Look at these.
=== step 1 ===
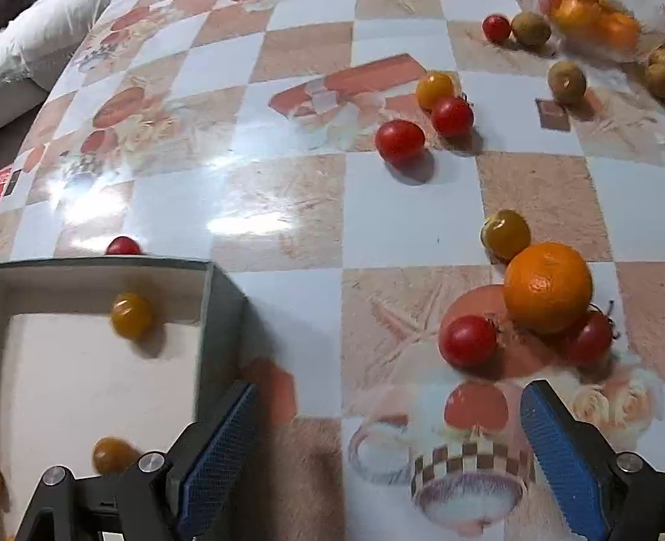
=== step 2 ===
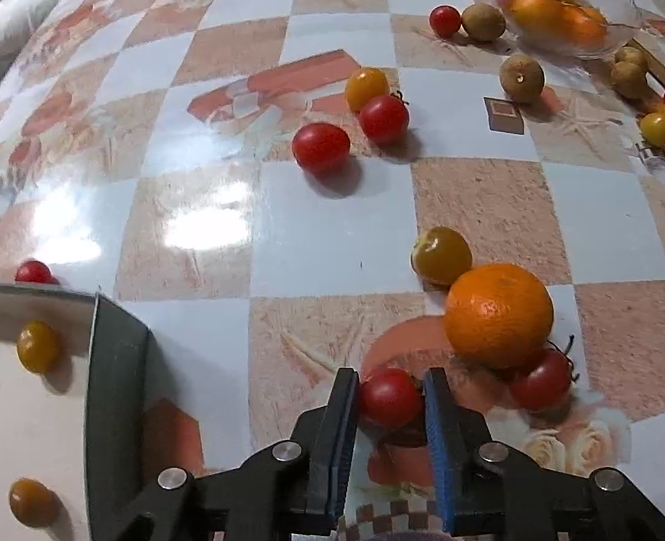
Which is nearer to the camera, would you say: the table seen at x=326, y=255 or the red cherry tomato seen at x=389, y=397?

the red cherry tomato

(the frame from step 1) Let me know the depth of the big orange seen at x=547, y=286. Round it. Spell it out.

twelve centimetres

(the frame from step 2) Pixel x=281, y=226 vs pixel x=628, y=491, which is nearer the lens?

pixel x=628, y=491

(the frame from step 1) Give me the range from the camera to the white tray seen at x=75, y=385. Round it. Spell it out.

seventeen centimetres

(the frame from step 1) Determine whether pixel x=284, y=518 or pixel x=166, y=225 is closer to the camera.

pixel x=284, y=518

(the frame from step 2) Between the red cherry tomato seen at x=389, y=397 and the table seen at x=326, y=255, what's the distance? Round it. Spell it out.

six centimetres

